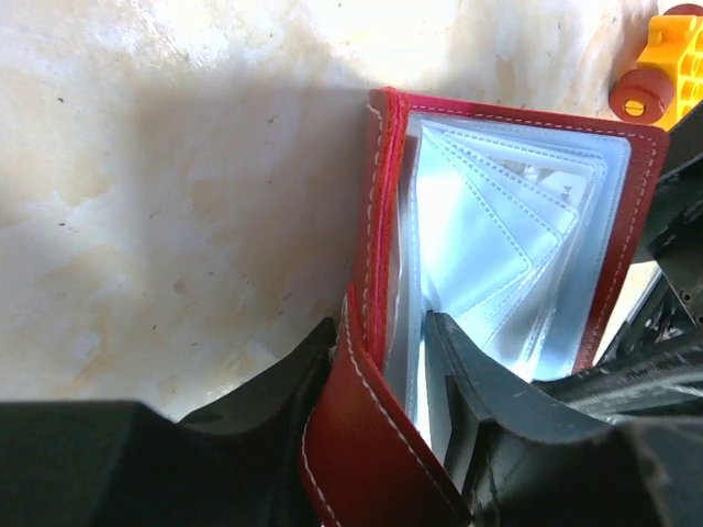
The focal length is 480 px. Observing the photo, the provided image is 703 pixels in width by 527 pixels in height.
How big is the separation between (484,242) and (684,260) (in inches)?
3.52

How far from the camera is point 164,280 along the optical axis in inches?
4.50

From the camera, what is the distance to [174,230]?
0.11 metres

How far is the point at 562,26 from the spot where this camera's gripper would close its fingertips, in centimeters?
14.2

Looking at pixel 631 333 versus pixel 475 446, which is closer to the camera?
pixel 475 446

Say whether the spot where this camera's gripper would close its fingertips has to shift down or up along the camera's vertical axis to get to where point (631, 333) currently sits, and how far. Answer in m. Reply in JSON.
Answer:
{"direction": "down", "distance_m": 0.042}

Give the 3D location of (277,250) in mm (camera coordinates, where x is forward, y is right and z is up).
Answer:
(132, -20, 3)

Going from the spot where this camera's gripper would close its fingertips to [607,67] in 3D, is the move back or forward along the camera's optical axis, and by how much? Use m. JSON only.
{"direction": "forward", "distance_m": 0.073}

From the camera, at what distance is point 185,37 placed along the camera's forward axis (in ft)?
0.33

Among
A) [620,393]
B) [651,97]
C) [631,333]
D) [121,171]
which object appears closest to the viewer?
[121,171]

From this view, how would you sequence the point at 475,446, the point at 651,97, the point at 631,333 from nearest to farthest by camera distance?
1. the point at 475,446
2. the point at 651,97
3. the point at 631,333

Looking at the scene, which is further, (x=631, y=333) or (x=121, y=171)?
(x=631, y=333)

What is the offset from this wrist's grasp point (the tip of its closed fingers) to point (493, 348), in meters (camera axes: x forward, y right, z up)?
(0.006, 0.036, -0.009)

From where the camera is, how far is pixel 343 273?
0.15 metres

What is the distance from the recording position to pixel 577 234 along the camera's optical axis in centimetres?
14.3

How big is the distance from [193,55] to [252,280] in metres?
0.06

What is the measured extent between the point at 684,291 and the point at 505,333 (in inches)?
3.07

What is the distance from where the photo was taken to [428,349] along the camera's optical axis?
0.14 metres

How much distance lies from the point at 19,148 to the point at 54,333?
3.8 cm

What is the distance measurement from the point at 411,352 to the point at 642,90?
0.18 metres

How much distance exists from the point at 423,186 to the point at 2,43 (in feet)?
0.30

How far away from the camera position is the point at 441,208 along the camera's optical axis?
135 mm

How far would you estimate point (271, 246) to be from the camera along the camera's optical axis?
5.13 inches

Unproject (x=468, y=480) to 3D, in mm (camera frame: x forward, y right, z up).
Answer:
(85, 21, -40)

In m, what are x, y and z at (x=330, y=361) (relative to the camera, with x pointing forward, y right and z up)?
(0.121, -0.005, -0.025)

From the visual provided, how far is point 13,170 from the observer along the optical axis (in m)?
0.09
